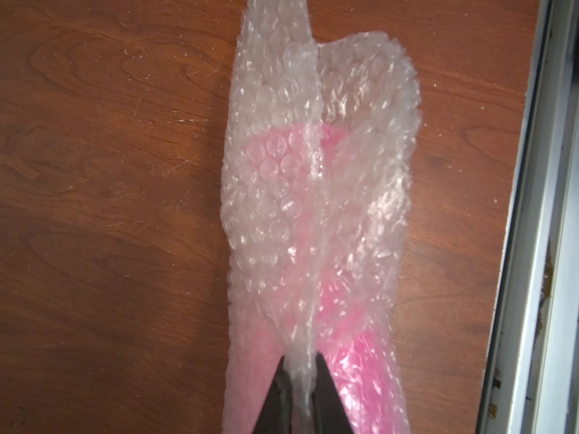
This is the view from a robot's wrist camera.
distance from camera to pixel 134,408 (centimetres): 16.5
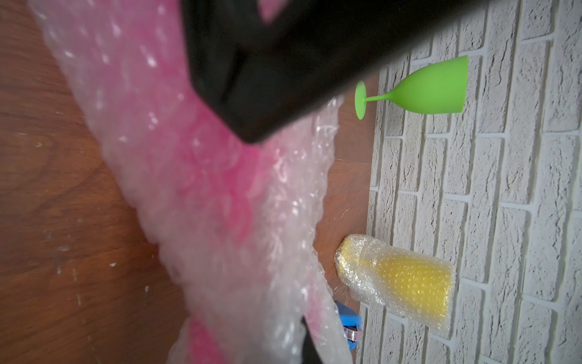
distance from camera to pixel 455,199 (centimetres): 46.4
